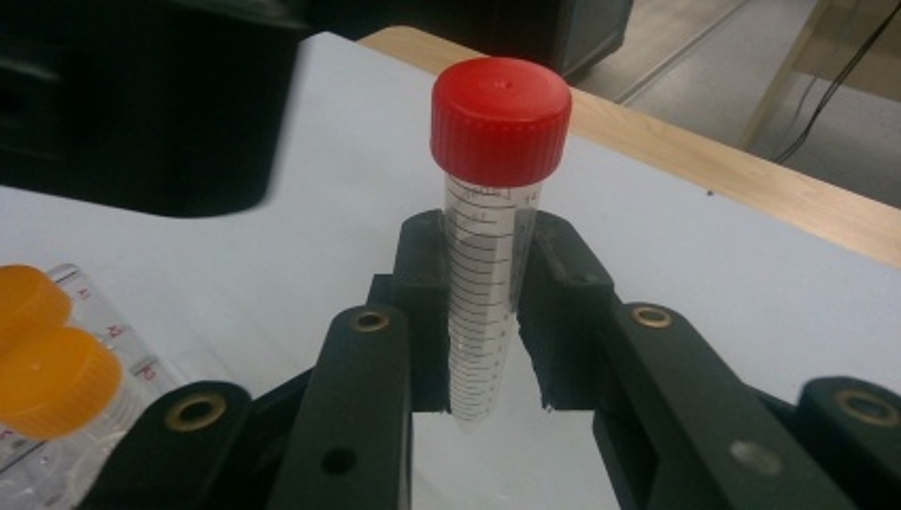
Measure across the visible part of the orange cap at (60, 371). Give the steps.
True size ≈ 2.2 cm
Endpoints: (60, 328), (60, 434)
Size in pixels = 434 - 328 = 106 px
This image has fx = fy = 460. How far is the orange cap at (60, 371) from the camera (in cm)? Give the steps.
Distance = focal length × true size / size in pixels = 460 × 2.2 / 106 = 9.5 cm
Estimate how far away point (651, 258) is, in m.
0.278
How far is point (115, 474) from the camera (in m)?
0.048
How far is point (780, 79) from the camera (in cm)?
123.7
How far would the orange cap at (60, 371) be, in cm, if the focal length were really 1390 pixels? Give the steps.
Distance = focal length × true size / size in pixels = 1390 × 2.2 / 106 = 28.8 cm
